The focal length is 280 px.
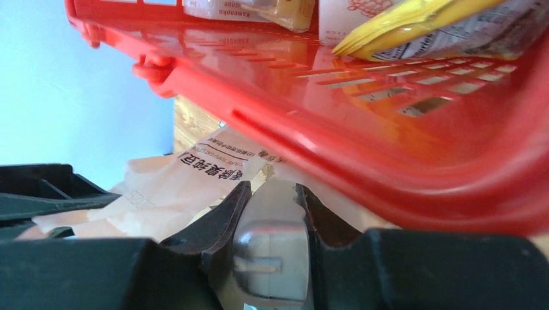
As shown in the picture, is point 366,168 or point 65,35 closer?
point 366,168

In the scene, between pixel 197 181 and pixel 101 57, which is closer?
pixel 197 181

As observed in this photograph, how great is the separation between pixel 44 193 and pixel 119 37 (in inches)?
5.15

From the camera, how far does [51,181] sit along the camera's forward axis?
0.22 m

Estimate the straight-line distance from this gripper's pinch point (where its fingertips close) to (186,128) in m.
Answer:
0.60

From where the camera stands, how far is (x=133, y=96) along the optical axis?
2.384 ft

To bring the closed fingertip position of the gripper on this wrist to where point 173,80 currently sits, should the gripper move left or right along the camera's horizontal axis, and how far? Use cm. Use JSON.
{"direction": "left", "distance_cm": 3.5}

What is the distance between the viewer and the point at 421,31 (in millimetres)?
125

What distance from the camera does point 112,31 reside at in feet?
0.71

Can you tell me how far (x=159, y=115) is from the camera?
0.79m

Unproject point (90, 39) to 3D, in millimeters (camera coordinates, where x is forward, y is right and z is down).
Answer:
(229, -150, -95)

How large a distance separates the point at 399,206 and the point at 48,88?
77.0cm

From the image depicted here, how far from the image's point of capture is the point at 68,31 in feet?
1.93

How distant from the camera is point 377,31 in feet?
0.45

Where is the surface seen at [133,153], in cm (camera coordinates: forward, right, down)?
(79.4, -39.6, 0.0)

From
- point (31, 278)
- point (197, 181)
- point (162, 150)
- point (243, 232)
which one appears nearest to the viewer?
point (31, 278)

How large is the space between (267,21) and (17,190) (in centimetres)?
28.2

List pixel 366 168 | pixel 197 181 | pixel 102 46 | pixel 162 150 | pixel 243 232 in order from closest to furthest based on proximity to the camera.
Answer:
pixel 366 168 < pixel 243 232 < pixel 197 181 < pixel 102 46 < pixel 162 150

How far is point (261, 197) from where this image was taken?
116 mm

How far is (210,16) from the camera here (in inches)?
12.86

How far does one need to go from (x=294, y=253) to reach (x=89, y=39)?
0.25 metres

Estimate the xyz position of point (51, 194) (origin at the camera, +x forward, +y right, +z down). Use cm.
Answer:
(20.7, -16.6, 3.1)

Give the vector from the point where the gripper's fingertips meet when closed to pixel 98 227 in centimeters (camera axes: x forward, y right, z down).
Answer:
(2.6, -10.4, 2.9)

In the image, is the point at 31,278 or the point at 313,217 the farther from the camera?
the point at 313,217

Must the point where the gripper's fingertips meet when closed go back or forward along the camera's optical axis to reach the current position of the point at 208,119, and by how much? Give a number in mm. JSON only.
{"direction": "forward", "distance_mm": 459}

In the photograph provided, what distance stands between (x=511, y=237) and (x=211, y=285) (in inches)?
2.12
